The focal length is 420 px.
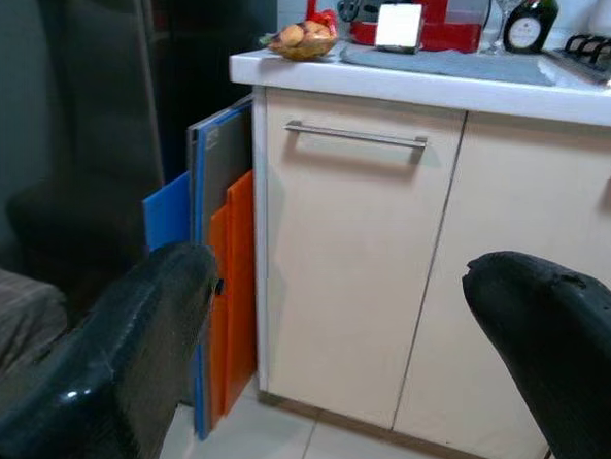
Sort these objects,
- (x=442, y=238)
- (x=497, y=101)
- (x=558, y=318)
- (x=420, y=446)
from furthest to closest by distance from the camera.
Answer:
1. (x=420, y=446)
2. (x=442, y=238)
3. (x=497, y=101)
4. (x=558, y=318)

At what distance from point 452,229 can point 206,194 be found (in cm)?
37.6

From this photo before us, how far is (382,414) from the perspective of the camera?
861 millimetres

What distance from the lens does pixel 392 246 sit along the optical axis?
673 millimetres

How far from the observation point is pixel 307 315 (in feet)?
2.64

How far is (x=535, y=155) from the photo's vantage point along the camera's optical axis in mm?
541

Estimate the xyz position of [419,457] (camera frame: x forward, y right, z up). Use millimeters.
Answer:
(897, 249, -495)

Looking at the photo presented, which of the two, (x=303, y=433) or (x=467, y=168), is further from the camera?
(x=303, y=433)

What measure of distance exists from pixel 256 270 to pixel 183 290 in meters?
0.72

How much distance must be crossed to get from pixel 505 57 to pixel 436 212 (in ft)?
1.18

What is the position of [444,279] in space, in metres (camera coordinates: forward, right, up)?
(0.670, 0.226, -0.080)

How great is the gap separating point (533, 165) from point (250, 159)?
443 mm

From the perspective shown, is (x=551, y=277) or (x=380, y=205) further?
(x=380, y=205)

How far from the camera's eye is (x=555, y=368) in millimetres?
73

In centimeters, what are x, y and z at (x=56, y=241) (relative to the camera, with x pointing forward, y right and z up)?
(85.9, -51.2, -2.5)

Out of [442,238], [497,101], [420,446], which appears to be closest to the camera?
[497,101]

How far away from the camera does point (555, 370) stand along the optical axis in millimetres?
73

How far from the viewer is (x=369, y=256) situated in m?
0.70

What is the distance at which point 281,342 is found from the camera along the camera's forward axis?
862mm

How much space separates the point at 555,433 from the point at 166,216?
57.7 cm

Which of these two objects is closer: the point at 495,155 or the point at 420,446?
the point at 495,155

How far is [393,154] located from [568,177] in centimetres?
23.3

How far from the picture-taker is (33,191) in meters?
0.83
